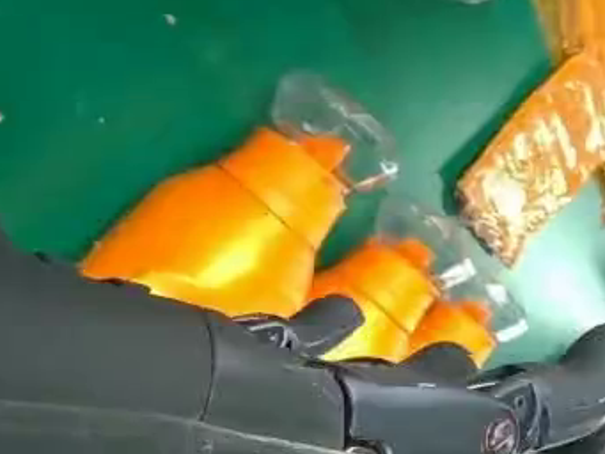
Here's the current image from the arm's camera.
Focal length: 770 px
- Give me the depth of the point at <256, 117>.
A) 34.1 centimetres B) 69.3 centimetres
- A
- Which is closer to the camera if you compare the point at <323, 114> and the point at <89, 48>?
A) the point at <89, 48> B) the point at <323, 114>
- A
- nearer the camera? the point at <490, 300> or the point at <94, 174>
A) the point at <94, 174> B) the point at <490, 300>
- A
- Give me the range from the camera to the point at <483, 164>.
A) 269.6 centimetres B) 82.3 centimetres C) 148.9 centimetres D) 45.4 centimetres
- D
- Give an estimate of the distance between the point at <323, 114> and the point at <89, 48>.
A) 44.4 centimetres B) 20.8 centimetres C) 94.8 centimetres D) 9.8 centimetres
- D
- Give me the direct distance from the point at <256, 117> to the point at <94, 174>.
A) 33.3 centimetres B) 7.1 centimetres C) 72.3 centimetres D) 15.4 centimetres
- B
